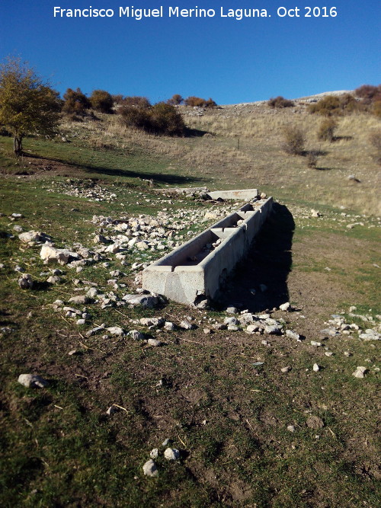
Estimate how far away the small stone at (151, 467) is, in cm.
250.6
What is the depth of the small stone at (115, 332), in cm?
412.9
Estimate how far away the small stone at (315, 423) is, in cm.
324.0
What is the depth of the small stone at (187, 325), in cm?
464.5
